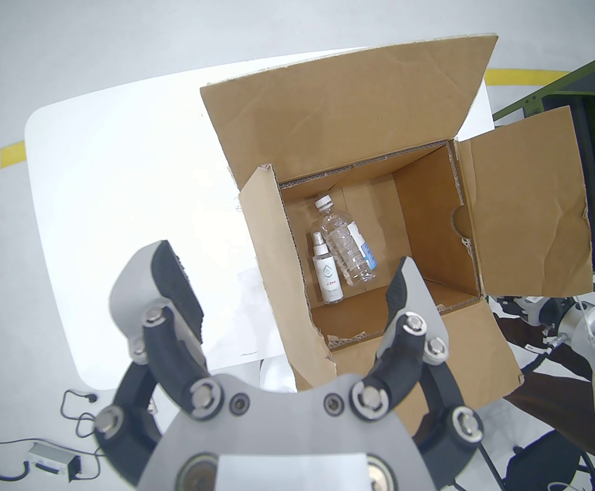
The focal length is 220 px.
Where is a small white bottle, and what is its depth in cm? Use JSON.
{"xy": [331, 290], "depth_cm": 41.7}
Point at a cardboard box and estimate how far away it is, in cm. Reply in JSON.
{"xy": [490, 212], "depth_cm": 29.0}
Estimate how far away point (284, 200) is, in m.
0.388
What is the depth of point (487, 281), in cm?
31.2
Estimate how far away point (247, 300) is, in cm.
45.0
